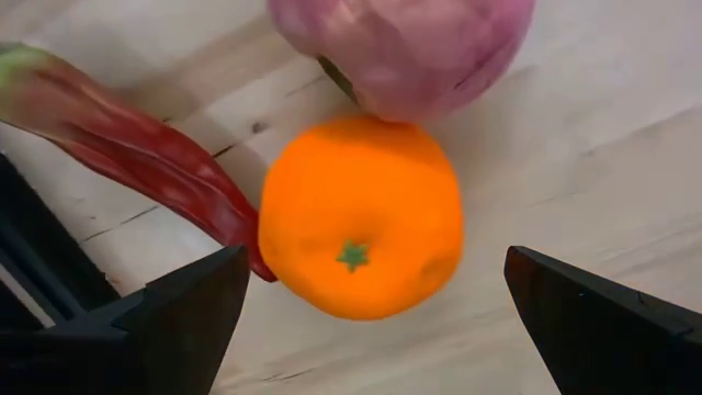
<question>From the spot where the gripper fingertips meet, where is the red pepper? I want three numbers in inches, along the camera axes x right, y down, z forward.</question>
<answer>-4.5, -2.1, 0.5</answer>
